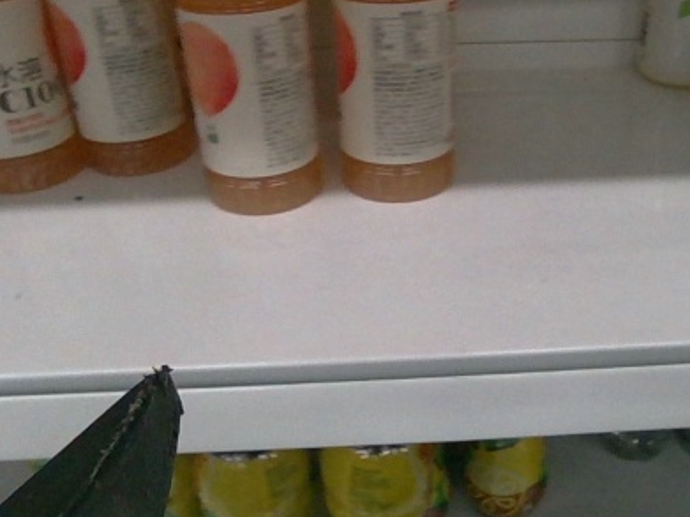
How far off is the spot at pixel (x=366, y=343) from whoever took this picture? Measure in mm. Roughly is fine. 286 mm
Which is more close to camera, the spot at pixel (x=362, y=106) or the spot at pixel (x=634, y=464)? the spot at pixel (x=362, y=106)
Depth reading at the spot at pixel (x=540, y=463)? Measure in mm. Roughly is fine. 517 mm
If you measured from the camera, would the spot at pixel (x=447, y=145) or the spot at pixel (x=563, y=352) be closer? the spot at pixel (x=563, y=352)
Between the spot at pixel (x=540, y=463) and the spot at pixel (x=173, y=110), what's the distance? Measure in mm. Roughly is fine. 355 mm
The spot at pixel (x=173, y=110) — depth? Measure in mm. Roughly is fine. 421 mm
Distance of the spot at pixel (x=563, y=352) relative to the spot at pixel (x=634, y=464)? Measure in mm. Roughly is fine. 370 mm
